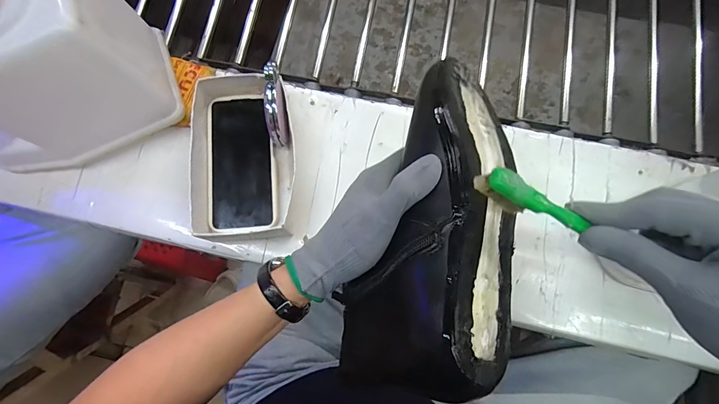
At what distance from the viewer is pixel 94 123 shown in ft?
1.489

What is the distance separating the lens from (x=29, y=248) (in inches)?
21.28

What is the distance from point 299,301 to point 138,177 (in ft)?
1.039

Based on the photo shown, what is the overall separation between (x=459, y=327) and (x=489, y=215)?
81 millimetres

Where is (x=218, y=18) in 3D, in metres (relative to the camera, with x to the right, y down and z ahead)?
(-0.216, -0.281, 0.580)

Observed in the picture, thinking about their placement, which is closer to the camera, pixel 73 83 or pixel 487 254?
pixel 487 254

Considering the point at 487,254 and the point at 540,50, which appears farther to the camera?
the point at 540,50

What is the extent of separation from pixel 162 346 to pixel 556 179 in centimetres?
44.2

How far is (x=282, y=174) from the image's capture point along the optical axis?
0.464 metres

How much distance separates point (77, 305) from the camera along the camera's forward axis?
1.967ft

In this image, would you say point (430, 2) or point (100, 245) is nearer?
point (100, 245)

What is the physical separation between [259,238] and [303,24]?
50.0 cm

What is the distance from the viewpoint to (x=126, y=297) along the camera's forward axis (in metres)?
1.141

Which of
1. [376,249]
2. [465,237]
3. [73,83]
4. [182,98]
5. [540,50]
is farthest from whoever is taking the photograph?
[540,50]

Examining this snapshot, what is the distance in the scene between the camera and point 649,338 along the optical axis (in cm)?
41.0

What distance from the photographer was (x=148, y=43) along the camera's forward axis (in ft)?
1.469

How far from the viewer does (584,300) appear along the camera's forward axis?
0.421 meters

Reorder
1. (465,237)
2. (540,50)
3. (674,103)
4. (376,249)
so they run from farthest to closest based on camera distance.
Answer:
(540,50) > (674,103) > (376,249) > (465,237)

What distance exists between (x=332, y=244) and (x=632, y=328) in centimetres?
36.5

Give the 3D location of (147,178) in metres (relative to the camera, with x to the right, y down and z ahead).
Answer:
(-0.265, -0.029, 0.474)

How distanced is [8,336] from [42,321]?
40 mm

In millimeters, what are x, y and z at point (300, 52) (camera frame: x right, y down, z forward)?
(-116, -292, 741)

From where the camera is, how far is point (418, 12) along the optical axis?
0.750m
